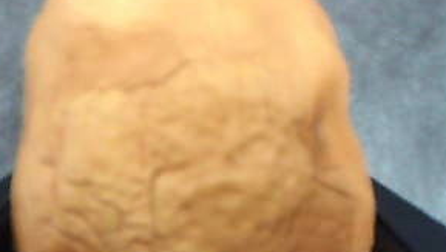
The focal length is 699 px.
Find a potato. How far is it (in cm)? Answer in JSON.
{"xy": [189, 181], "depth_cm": 8.4}
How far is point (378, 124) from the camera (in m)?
0.153
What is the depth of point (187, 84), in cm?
8.6
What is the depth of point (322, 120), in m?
0.093
